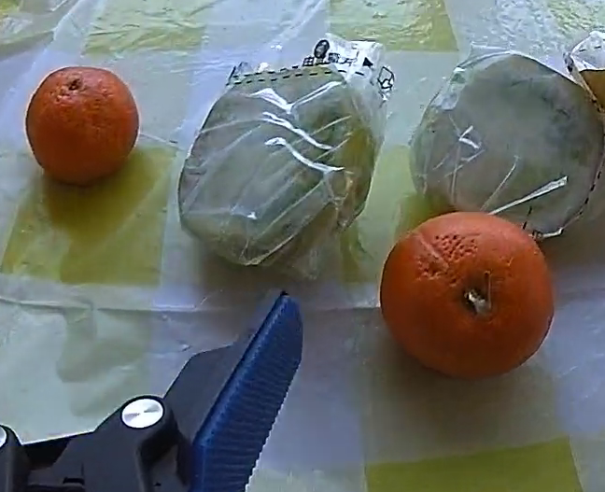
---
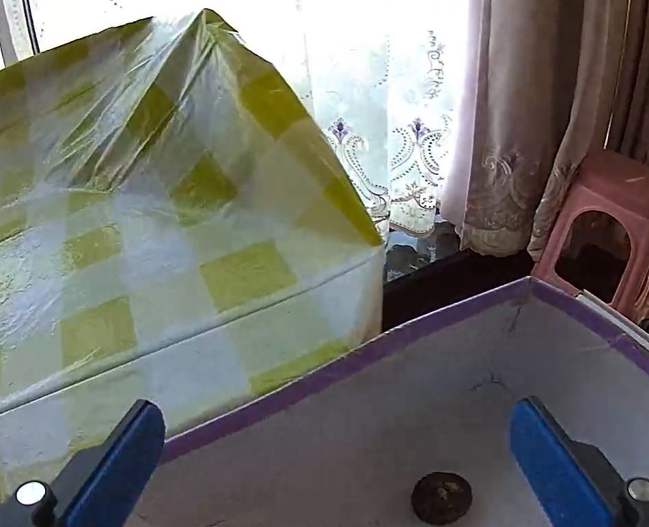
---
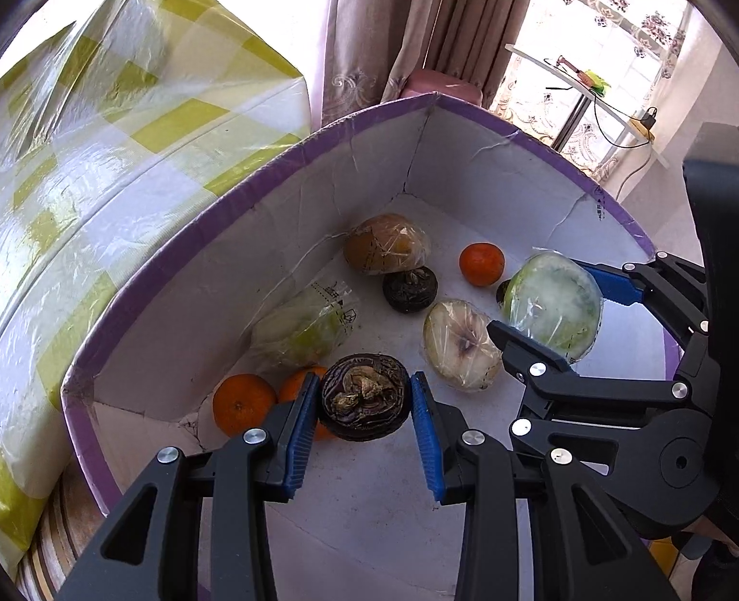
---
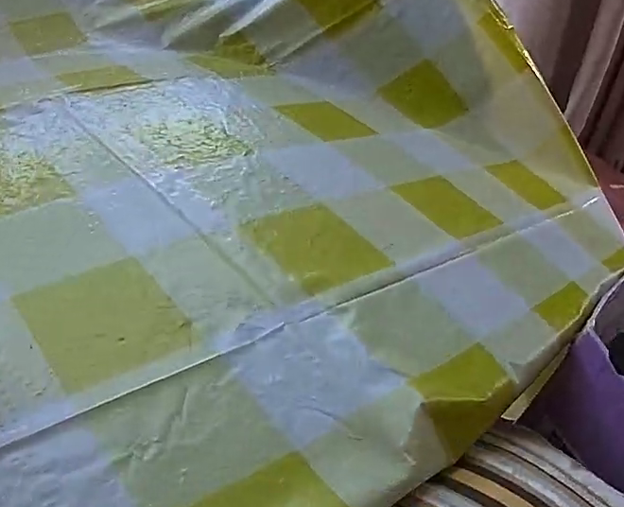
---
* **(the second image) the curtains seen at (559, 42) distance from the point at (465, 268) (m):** 0.707
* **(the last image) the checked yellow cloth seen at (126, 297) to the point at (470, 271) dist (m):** 0.179
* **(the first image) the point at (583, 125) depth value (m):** 0.163
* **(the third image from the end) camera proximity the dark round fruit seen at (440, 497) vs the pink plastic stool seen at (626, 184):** dark round fruit
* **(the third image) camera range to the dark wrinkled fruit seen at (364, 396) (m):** 0.105
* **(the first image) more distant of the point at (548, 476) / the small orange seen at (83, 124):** small orange seen at (83, 124)
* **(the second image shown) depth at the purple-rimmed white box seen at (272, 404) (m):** 0.208
